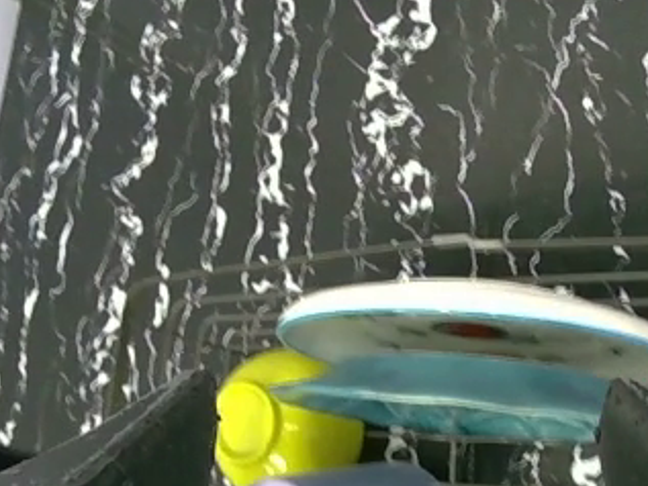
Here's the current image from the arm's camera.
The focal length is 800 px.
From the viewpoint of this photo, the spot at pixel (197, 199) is 71.1 centimetres away.
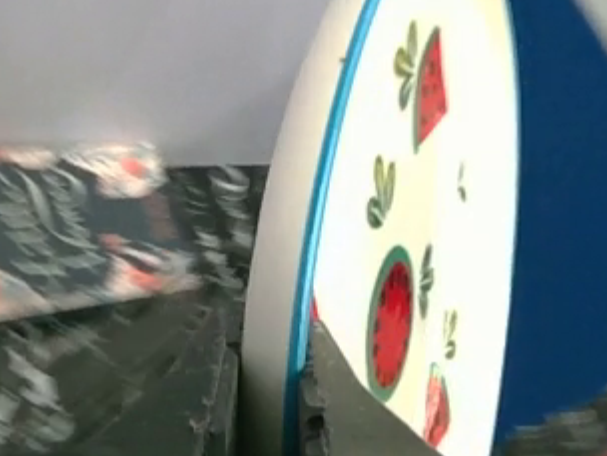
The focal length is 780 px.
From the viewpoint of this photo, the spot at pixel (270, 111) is 65.6 centimetres away.
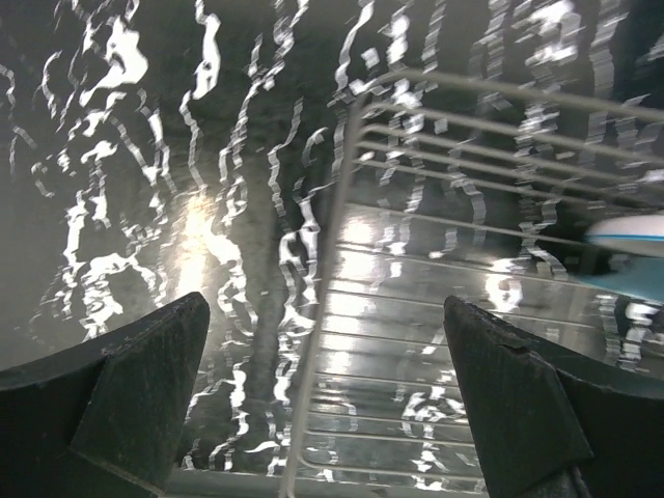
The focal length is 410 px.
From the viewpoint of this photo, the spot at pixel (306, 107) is 28.2 centimetres away.
